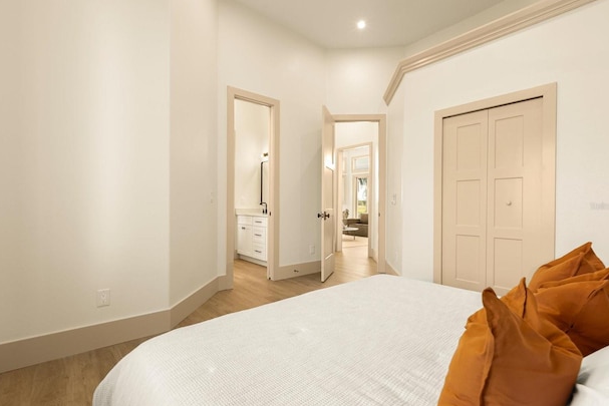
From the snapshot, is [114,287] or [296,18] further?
[296,18]

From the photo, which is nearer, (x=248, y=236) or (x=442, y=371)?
(x=442, y=371)

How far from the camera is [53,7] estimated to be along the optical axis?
210 centimetres

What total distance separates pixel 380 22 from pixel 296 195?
8.32ft

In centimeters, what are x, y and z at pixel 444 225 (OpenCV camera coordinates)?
(142, 22, 317)

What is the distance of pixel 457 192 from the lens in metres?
3.08

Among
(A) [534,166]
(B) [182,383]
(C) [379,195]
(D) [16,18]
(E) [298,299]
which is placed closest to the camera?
(B) [182,383]

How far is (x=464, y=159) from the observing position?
9.93 ft

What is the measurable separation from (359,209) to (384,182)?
6.25 metres

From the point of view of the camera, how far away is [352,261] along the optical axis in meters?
5.55

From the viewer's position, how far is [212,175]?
3.46 m

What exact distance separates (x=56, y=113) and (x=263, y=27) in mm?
2755

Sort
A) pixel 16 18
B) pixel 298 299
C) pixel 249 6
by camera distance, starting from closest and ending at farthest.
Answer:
pixel 298 299 < pixel 16 18 < pixel 249 6

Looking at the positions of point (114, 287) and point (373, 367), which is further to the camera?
point (114, 287)

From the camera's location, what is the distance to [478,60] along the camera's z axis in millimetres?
2858

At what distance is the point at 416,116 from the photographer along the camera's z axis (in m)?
3.41

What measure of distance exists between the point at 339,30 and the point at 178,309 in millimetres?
3962

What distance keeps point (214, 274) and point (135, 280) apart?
3.76 feet

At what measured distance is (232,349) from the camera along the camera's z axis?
98cm

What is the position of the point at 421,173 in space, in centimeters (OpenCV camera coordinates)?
(125, -31, 336)

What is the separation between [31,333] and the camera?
2010 millimetres

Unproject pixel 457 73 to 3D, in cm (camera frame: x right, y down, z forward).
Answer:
(146, -124, 302)

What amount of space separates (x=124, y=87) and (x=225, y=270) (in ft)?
6.95
